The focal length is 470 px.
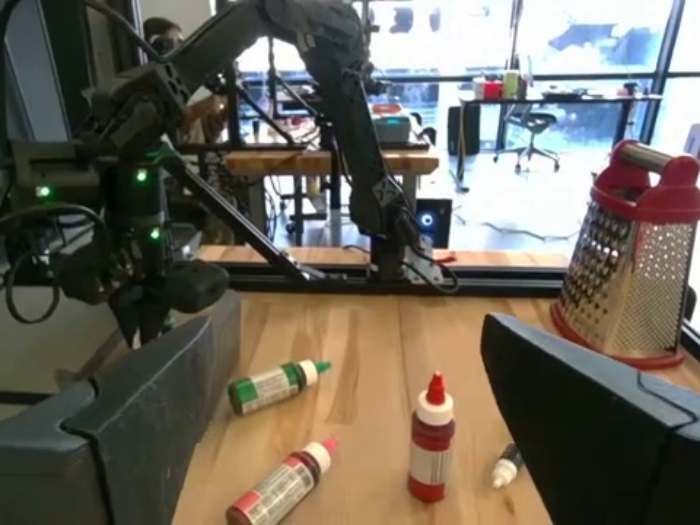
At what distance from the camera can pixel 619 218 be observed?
1.822 ft

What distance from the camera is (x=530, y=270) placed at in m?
0.782

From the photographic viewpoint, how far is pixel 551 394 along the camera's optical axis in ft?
0.279

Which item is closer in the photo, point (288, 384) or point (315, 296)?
point (288, 384)

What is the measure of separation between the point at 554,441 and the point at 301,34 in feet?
1.717

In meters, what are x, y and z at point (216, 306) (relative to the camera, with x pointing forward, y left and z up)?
(0.568, 0.162, -0.054)

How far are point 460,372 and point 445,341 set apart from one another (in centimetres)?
6.7

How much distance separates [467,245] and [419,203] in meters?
0.783

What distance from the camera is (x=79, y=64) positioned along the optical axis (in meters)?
3.149

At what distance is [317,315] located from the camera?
2.247 feet

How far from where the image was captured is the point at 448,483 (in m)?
0.423

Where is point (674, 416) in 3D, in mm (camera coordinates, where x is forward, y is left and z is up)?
(65, -42, -20)

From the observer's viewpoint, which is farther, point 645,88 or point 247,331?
point 645,88

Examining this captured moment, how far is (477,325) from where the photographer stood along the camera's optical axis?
66.4cm

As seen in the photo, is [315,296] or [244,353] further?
[315,296]

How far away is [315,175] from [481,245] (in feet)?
5.253

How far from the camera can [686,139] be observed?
3.974 metres
